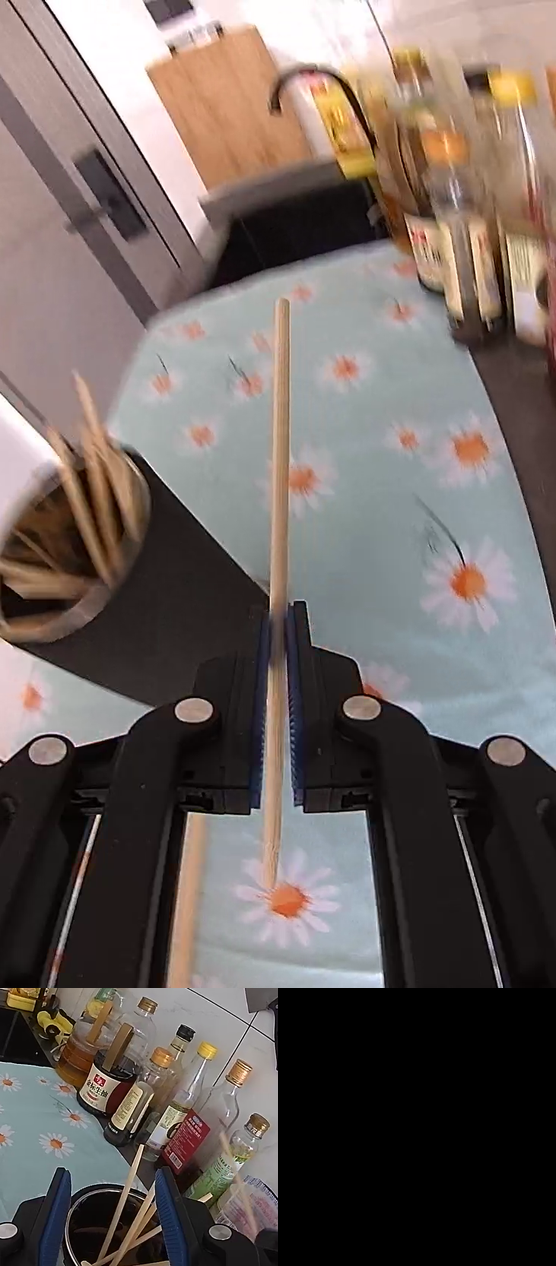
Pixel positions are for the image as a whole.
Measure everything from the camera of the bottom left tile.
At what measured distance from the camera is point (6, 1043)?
96.5 cm

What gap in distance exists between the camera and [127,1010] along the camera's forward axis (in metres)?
0.570

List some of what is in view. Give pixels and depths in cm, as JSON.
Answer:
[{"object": "tilted black cylindrical holder", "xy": [109, 1261], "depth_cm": 23.3}]

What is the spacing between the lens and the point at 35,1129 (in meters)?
0.487

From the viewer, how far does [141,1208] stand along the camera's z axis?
0.216 metres

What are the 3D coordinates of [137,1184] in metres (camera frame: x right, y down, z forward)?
(-0.001, 0.098, 0.502)

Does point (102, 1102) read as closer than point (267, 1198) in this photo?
No

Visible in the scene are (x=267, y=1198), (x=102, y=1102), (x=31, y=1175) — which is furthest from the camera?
(x=102, y=1102)

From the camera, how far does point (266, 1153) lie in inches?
18.15

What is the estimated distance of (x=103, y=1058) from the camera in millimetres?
576

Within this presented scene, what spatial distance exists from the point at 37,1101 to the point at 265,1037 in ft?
1.435

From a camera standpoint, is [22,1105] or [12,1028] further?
[12,1028]

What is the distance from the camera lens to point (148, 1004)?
0.531 m

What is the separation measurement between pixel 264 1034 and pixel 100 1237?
1.344 feet

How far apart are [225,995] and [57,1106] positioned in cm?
39.5

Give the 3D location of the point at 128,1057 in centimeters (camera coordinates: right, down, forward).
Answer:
(-2.0, -13.7, 57.2)

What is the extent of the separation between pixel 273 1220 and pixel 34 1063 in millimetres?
711

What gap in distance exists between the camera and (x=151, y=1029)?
0.562m
